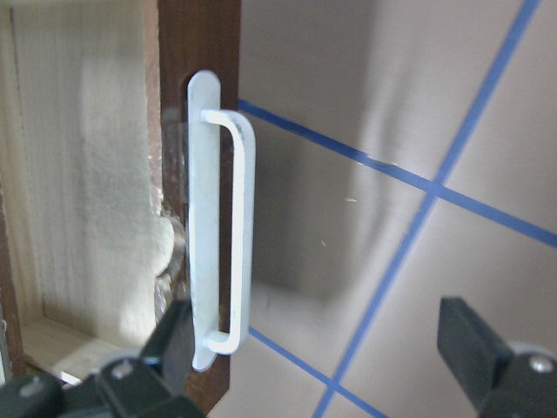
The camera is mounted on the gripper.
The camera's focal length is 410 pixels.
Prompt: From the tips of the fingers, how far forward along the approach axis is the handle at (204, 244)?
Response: 7.1 centimetres

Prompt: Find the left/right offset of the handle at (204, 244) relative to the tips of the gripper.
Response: left by 5.8 centimetres

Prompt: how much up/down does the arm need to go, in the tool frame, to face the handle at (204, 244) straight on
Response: up by 0.3 centimetres

